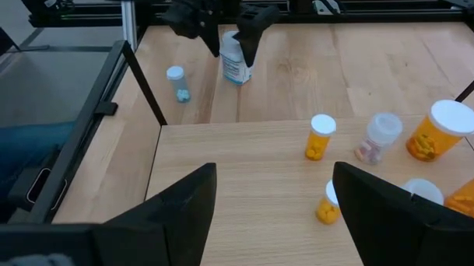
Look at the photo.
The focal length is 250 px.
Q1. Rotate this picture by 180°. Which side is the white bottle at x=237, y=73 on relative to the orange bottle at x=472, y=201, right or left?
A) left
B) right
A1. B

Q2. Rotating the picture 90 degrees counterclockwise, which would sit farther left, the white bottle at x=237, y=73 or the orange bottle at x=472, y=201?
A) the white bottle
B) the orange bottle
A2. A

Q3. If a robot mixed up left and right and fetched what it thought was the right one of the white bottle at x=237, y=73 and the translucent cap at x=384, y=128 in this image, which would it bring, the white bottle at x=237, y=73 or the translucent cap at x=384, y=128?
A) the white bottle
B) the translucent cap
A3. A

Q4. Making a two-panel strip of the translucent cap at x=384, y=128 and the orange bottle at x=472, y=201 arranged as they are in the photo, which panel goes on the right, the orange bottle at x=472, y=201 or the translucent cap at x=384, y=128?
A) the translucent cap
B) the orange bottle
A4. B

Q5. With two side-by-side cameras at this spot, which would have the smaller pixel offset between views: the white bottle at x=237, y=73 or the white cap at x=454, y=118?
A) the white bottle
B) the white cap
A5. A

